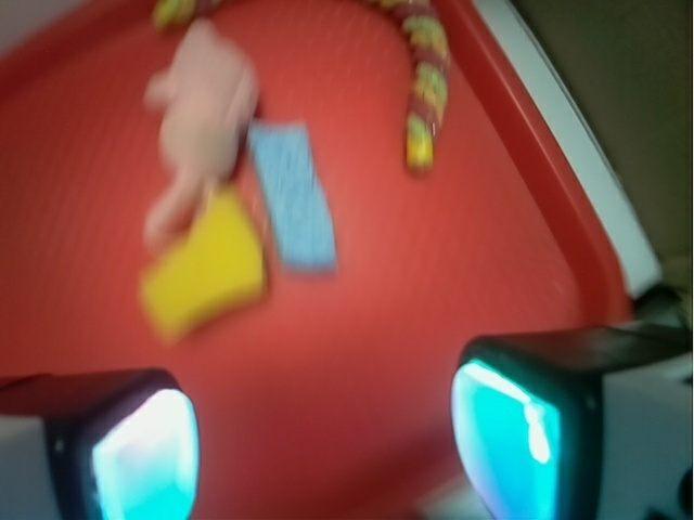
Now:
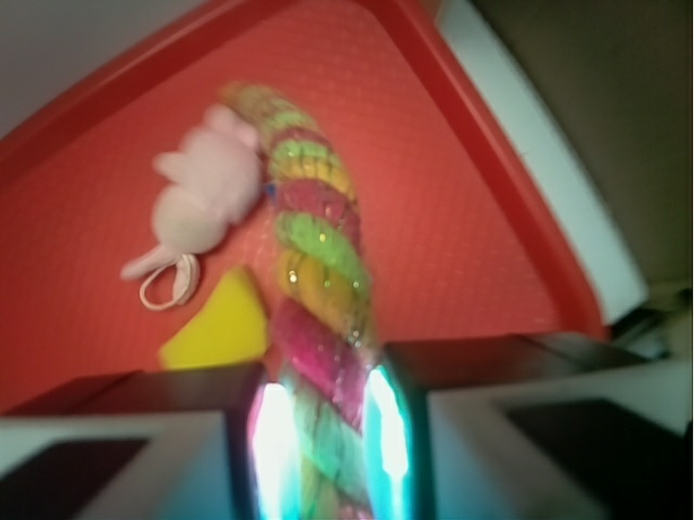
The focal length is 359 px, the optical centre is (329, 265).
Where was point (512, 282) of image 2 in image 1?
[528, 247]
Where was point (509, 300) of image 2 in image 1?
[525, 267]
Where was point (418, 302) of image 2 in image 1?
[427, 265]
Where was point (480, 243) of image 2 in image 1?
[496, 203]
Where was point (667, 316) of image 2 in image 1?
[683, 293]
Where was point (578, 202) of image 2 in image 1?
[594, 167]
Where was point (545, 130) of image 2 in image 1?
[561, 92]
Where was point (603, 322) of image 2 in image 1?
[625, 291]
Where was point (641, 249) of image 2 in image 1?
[658, 220]
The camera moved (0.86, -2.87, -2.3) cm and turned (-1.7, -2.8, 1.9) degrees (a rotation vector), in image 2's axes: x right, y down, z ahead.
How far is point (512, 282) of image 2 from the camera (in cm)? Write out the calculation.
Same point in image 1: (528, 247)
Lens distortion: small
Corrected for the turn = (528, 247) rotated by (1.7, 2.8, -1.9) degrees = (551, 229)
Parallax in y = 229 - 282 = -53 px
Pixels from centre = 229 - 265 = -36 px
Depth = (focal length * move down - pixels from centre * move ahead) / parallax = (359 * (-2.87) - (-36) * (-2.3)) / (-53) = (-1030.33 - 82.8) / (-53) = -1113.13 / (-53) = 21.0 cm
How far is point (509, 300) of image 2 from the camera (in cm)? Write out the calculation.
Same point in image 1: (525, 267)
Lens distortion: small
Corrected for the turn = (525, 267) rotated by (1.7, 2.8, -1.9) degrees = (548, 249)
Parallax in y = 249 - 300 = -51 px
Pixels from centre = 249 - 265 = -16 px
Depth = (focal length * move down - pixels from centre * move ahead) / parallax = (359 * (-2.87) - (-16) * (-2.3)) / (-51) = (-1030.33 - 36.8) / (-51) = -1067.13 / (-51) = 20.9 cm
